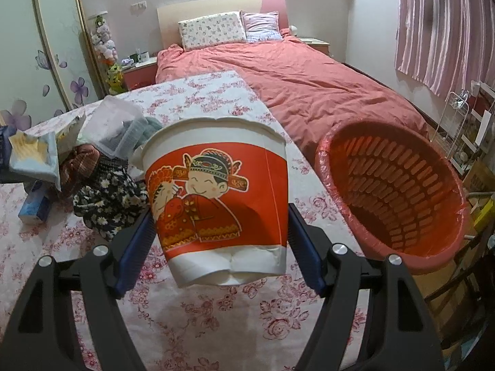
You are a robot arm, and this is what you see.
the red-and-white paper noodle cup near (218, 197) width, estimated (cm) = 7
the dark flowered cloth near (109, 200) camera range (cm) = 17
est. distance the red-and-white paper noodle cup near (218, 197) to the dark flowered cloth near (109, 200) (cm) = 13
